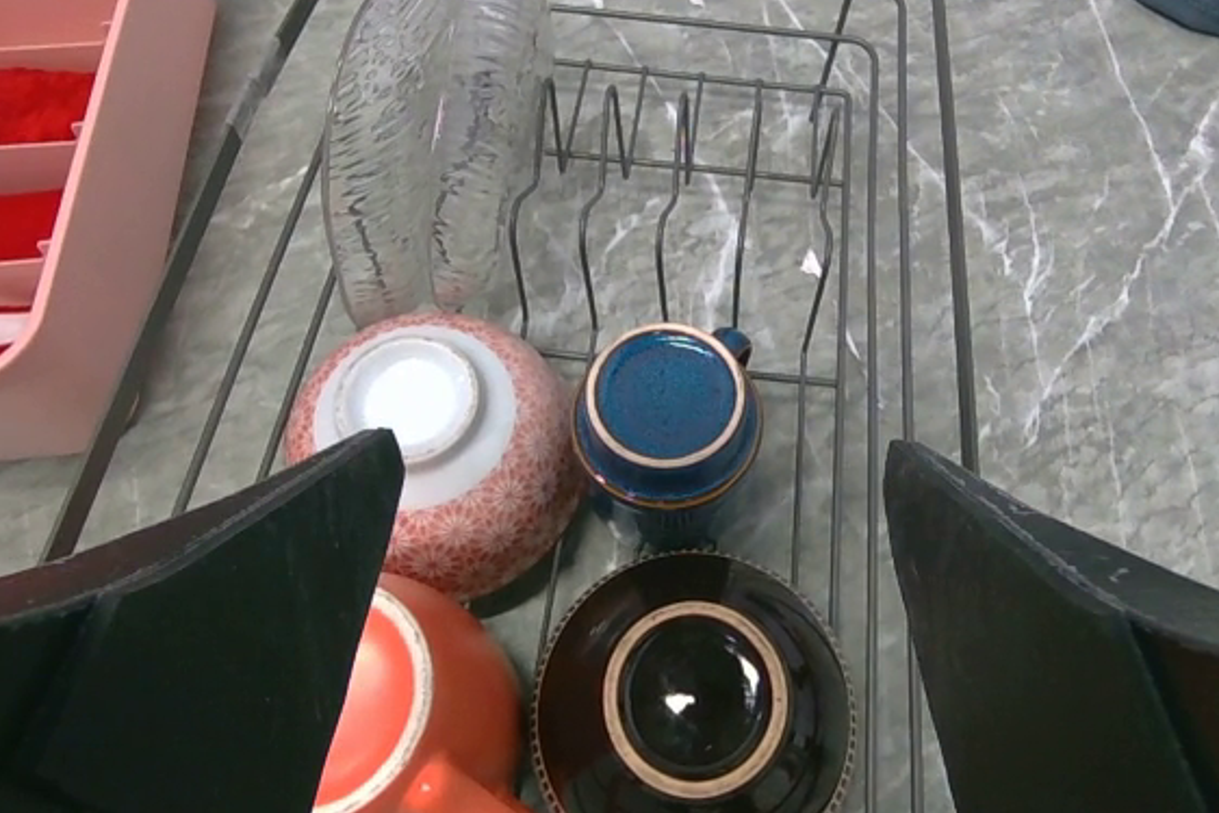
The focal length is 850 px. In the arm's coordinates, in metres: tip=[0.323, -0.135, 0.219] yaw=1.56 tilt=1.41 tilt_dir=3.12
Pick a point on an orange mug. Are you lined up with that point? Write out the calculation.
Orange mug: at (428, 738)
Spot straight below the gripper: (638, 618)
Gap right in the picture ≈ -0.049 m
Gap up in the picture ≈ -0.038 m
Picture right, in the arm's axes = (cos(yaw), sin(yaw)) = (cos(1.56), sin(1.56)) = (0.011, 1.000)
Picture up, in the arm's axes = (-sin(yaw), cos(yaw)) = (-1.000, 0.011)
Move = gap right × picture right + gap up × picture up = -0.049 × (0.011, 1.000) + (-0.038) × (-1.000, 0.011) = (0.037, -0.049) m
New position = tip + move = (0.323, -0.135) + (0.037, -0.049) = (0.360, -0.184) m
Distance to move = √(0.037² + (-0.049)²) = 0.061 m
Lined up (within 0.02 m)? 0.061 ≥ 0.02, so no
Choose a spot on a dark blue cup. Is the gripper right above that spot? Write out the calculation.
Dark blue cup: at (669, 419)
Spot straight below the gripper: (638, 618)
Gap right in the picture ≈ 0.008 m
Gap up in the picture ≈ 0.056 m
Picture right, in the arm's axes = (cos(yaw), sin(yaw)) = (cos(1.56), sin(1.56)) = (0.011, 1.000)
Picture up, in the arm's axes = (-sin(yaw), cos(yaw)) = (-1.000, 0.011)
Move = gap right × picture right + gap up × picture up = 0.008 × (0.011, 1.000) + 0.056 × (-1.000, 0.011) = (-0.056, 0.009) m
New position = tip + move = (0.323, -0.135) + (-0.056, 0.009) = (0.267, -0.126) m
Distance to move = √((-0.056)² + 0.009²) = 0.057 m
Lined up (within 0.02 m)? 0.057 ≥ 0.02, so no
